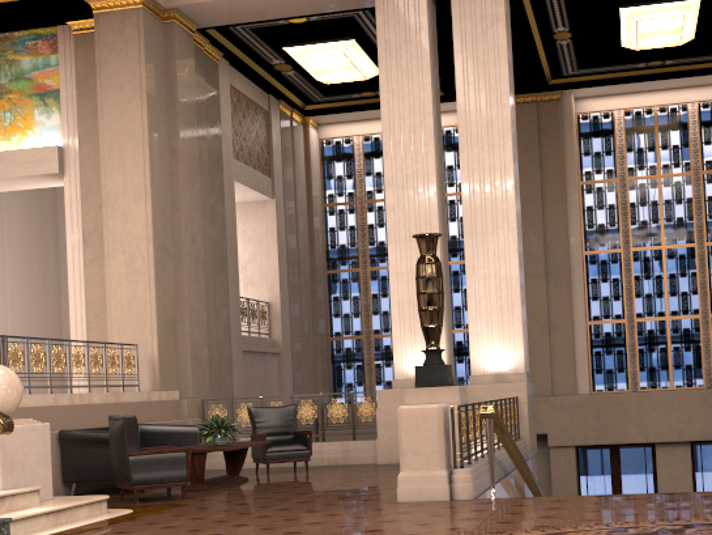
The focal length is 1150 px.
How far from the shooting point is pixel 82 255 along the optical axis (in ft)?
53.7

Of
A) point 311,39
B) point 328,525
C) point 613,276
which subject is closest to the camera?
point 328,525

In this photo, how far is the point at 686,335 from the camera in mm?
21320

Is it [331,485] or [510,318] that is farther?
[510,318]

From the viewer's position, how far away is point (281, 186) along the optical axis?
2120cm

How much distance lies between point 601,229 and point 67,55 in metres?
10.4

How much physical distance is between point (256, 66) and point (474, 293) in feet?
22.4

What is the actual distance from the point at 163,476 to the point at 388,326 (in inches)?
479

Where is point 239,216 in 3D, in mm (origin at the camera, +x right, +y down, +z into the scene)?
(-2084, -901, 20893)

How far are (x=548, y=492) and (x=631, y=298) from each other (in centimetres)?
397

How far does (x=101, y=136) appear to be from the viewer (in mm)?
15652

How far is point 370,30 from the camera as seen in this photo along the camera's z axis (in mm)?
18122

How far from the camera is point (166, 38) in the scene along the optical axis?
16.3 metres

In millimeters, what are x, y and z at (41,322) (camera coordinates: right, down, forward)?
(-6402, 1132, 23605)

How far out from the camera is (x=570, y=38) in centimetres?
1897

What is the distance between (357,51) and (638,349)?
7755mm

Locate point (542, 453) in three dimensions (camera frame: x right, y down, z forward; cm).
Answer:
(352, 350, 2142)

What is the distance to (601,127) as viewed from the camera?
22072mm

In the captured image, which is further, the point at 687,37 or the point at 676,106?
the point at 676,106

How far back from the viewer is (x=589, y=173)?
22.0 metres

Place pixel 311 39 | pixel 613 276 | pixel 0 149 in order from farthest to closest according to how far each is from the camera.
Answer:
1. pixel 613 276
2. pixel 311 39
3. pixel 0 149

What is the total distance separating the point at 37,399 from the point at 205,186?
598 centimetres

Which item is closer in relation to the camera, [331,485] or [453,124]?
[331,485]
